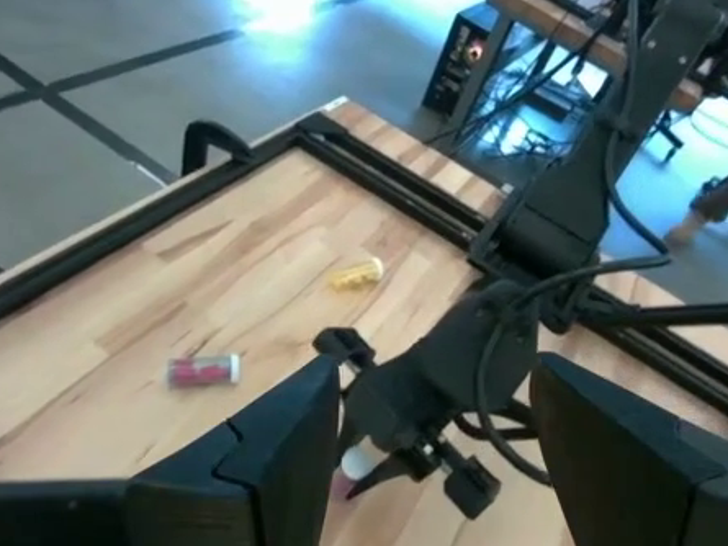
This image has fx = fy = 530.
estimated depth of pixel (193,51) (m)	2.50
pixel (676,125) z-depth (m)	3.43
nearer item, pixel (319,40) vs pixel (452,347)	pixel (452,347)
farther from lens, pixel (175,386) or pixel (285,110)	pixel (285,110)
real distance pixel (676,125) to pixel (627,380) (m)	3.45
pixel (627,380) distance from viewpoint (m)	0.66
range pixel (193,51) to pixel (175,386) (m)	2.38
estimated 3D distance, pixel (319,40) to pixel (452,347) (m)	2.95
